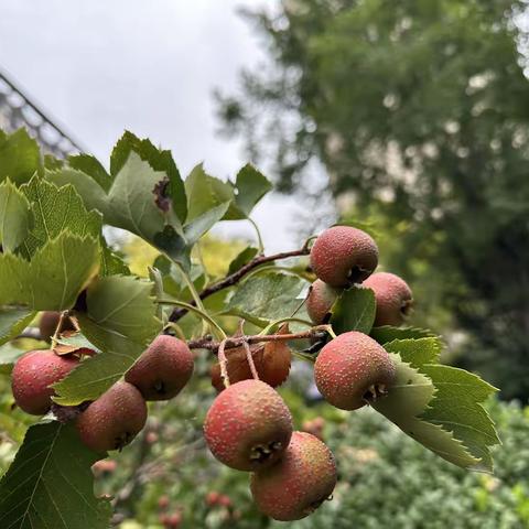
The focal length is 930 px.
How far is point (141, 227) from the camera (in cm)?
27.3
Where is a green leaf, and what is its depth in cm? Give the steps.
Location: (122, 196)
Endpoints: (46, 172), (181, 227)
Apparent span = sqrt((181 - 46)^2 + (227 - 172)^2) = 146 px
Actual span: about 4.2 cm
Depth = focal length * actual span / apparent span = 930 * 4.2 / 146 = 26.8 cm
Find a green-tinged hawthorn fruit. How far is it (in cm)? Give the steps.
Location: (248, 425)
Endpoints: (235, 467), (261, 381)
Apparent span = sqrt((261 - 235)^2 + (467 - 381)^2) = 90 px
Actual span: about 2.0 cm
Depth = focal length * actual span / apparent span = 930 * 2.0 / 90 = 20.7 cm
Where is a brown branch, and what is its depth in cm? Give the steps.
Location: (239, 277)
Endpoints: (169, 316), (306, 244)
Apparent span = sqrt((306 - 169)^2 + (316 - 244)^2) = 155 px
Actual span: about 5.0 cm
Depth = focal length * actual span / apparent span = 930 * 5.0 / 155 = 30.0 cm
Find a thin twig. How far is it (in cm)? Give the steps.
Location: (256, 339)
Endpoints: (189, 346), (328, 331)
Apparent span = sqrt((328 - 189)^2 + (346 - 331)^2) = 140 px
Actual span: about 3.6 cm
Depth = focal length * actual span / apparent span = 930 * 3.6 / 140 = 23.9 cm
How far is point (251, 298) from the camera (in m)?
0.282
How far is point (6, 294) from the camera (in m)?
0.205
